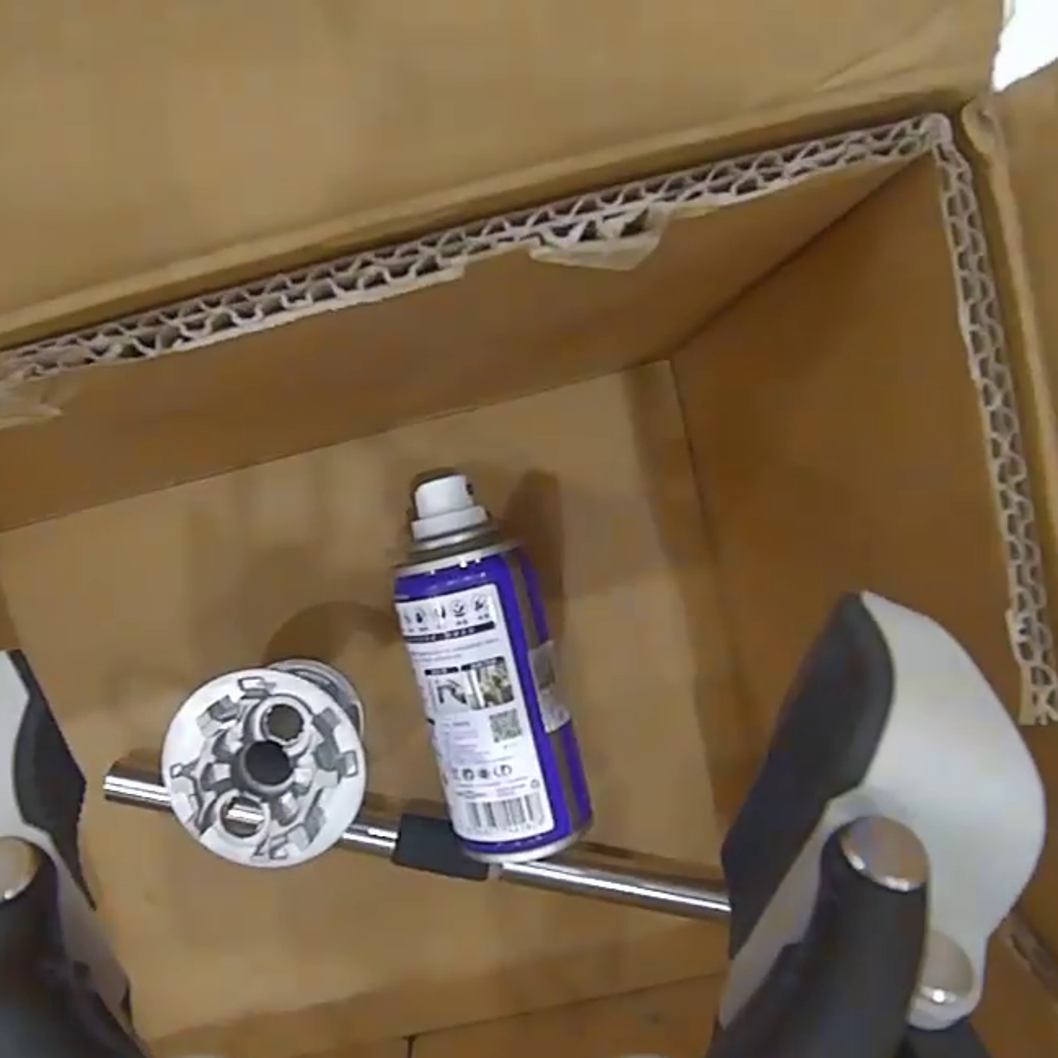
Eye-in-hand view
- Before I pick it up, is the spray can near (x=470, y=607) wider than 7 cm?
= no
- Can u tell how long the spray can near (x=470, y=607) is
Answer in centimetres. Just the number.
= 11
- What depth does the camera see the metal rod near (x=600, y=871) at? Answer in centimetres. Just the number.
= 27
